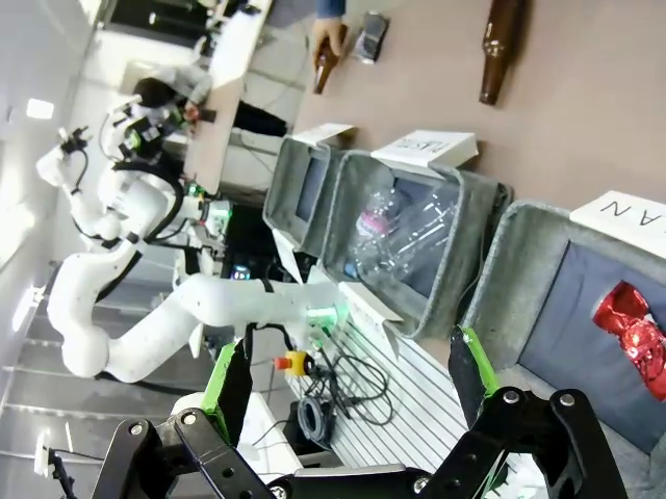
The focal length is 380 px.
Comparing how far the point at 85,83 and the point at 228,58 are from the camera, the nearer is the point at 228,58.
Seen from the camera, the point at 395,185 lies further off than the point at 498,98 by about 17.1 cm.
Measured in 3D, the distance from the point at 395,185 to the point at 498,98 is 23.8 cm.
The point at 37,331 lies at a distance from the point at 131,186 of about 365.7 cm.
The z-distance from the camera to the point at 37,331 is 309.4 cm.
